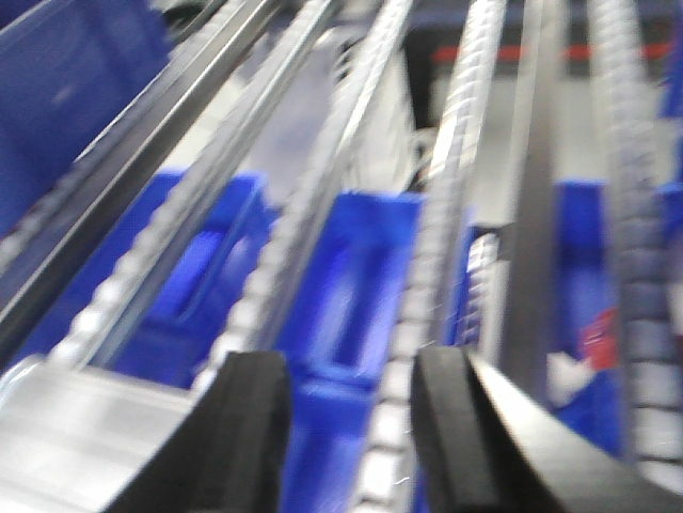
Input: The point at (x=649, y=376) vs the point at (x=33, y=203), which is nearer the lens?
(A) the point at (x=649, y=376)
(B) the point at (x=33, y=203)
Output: (A) the point at (x=649, y=376)
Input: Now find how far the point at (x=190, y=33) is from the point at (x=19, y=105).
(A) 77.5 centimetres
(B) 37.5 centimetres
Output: (B) 37.5 centimetres
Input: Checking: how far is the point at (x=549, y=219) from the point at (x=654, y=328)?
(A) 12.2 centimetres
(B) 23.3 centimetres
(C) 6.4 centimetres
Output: (A) 12.2 centimetres
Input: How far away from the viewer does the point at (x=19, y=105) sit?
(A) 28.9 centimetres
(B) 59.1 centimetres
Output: (B) 59.1 centimetres
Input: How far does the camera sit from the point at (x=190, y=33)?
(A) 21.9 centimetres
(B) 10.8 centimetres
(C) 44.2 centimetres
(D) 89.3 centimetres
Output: (D) 89.3 centimetres
